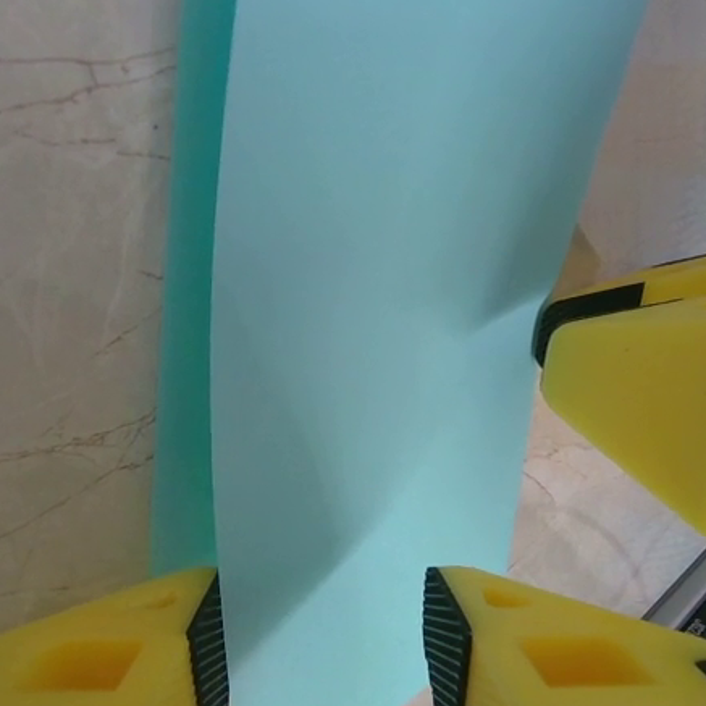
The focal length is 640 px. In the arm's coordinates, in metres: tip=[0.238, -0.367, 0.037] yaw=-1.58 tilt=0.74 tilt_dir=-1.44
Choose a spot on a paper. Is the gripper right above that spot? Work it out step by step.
Paper: pixel (417, 113)
Spot straight below the gripper: (257, 543)
Offset right in the image ≈ 0.033 m
Offset up in the image ≈ 0.066 m
Image right, in the arm's axes = (cos(yaw), sin(yaw)) = (cos(-1.58), sin(-1.58)) = (-0.009, -1.000)
Image up, in the arm's axes = (-sin(yaw), cos(yaw)) = (1.000, -0.009)
Move = offset right × image right + offset up × image up = 0.033 × (-0.009, -1.000) + 0.066 × (1.000, -0.009) = (0.066, -0.034) m
Target = tip + move = (0.238, -0.367) + (0.066, -0.034) = (0.304, -0.401) m
Length of the move = √(0.066² + (-0.034)²) = 0.074 m
Lined up (within 0.02 m)? 0.074 ≥ 0.02, so no
